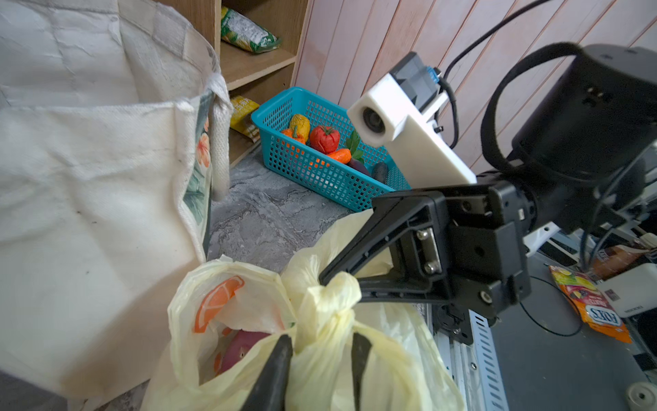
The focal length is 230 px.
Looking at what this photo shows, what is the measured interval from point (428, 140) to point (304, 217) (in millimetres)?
334

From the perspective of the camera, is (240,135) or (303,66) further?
(303,66)

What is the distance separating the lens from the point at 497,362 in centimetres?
38.6

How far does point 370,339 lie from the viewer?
0.085 metres

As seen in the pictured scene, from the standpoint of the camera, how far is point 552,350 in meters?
0.443

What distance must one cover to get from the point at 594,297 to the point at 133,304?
90.0 cm

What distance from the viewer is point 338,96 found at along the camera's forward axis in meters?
0.642

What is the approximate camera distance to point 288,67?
0.556m

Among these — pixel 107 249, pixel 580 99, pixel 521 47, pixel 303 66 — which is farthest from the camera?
pixel 303 66

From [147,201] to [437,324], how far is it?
43.3cm

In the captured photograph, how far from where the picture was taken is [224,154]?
0.207m

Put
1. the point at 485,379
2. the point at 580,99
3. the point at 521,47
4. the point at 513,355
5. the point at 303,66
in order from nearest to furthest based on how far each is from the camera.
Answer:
1. the point at 580,99
2. the point at 485,379
3. the point at 513,355
4. the point at 521,47
5. the point at 303,66

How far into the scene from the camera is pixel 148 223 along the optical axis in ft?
0.490

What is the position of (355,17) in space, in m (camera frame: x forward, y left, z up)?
(0.534, -0.078, 0.423)

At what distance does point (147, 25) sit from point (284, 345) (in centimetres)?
32.9

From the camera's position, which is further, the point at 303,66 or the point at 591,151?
the point at 303,66

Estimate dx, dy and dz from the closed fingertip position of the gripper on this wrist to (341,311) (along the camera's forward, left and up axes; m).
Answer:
(0.006, -0.009, 0.010)

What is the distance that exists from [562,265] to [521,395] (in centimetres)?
48.9

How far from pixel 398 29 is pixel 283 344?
2.111ft

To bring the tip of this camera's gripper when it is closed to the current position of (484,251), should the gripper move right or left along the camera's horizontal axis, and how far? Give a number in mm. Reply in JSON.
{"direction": "right", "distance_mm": 91}

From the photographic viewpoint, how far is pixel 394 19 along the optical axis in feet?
1.691

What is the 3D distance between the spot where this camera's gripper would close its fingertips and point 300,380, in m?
0.014

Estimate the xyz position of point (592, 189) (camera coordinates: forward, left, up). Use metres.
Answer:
(0.143, -0.169, 0.014)

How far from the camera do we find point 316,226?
45.3cm

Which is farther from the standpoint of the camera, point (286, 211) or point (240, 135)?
point (240, 135)

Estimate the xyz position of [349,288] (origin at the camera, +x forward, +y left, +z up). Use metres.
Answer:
(0.110, -0.013, -0.034)

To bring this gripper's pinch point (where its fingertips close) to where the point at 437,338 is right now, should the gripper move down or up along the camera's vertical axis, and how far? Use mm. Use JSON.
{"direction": "down", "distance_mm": 144}
